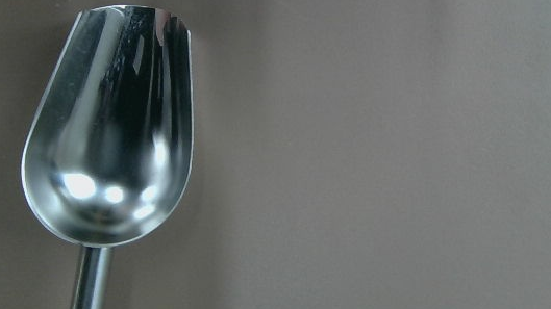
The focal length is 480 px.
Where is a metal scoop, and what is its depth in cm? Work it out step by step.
Position in the image: (106, 156)
Endpoints: (25, 148), (178, 199)
Size in pixels = √((178 − 25)² + (199 − 148)²) = 161 px
True size ≈ 9.5 cm
Distance from the camera = focal length × true size ÷ size in pixels = 480 × 9.5 ÷ 161 = 28.3 cm
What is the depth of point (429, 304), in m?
0.34
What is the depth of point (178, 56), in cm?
30.8
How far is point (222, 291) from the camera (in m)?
0.33
